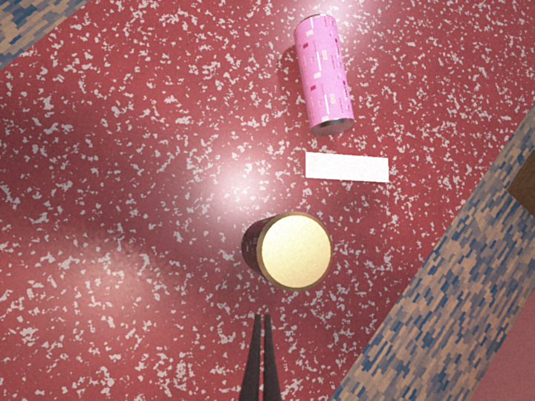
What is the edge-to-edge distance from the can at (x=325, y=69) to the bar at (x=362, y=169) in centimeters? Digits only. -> 2.2
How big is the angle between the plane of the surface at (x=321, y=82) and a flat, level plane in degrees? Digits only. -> 33
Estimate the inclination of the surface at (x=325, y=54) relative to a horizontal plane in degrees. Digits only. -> 9
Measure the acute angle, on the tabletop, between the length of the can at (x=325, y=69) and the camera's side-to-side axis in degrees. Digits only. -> 81
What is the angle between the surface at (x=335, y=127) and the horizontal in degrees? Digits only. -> 90
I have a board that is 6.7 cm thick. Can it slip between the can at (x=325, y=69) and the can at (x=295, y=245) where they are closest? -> Yes
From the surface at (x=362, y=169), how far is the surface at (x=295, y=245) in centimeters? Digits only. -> 19.8
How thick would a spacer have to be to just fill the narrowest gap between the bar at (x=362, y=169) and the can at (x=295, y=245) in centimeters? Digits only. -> 6.5
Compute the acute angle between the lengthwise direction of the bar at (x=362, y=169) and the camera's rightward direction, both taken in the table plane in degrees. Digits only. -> 1
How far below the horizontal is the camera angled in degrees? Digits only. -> 77
